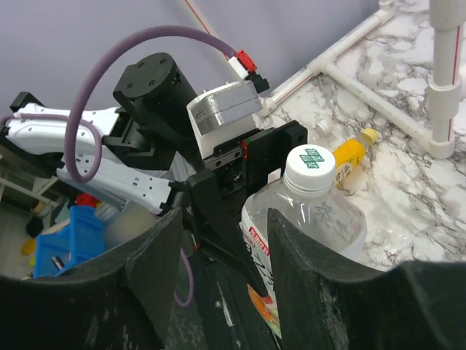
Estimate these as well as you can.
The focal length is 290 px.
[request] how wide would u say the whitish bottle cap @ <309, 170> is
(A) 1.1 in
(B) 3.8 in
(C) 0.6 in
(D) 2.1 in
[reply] A
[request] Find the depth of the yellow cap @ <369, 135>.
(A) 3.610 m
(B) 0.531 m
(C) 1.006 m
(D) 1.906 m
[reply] B
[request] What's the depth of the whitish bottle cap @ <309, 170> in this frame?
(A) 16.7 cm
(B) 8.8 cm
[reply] A
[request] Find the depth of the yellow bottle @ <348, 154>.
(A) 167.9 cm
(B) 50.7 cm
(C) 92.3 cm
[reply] B
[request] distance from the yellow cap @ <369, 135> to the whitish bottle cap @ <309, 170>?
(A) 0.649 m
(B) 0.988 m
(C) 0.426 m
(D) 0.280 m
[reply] C
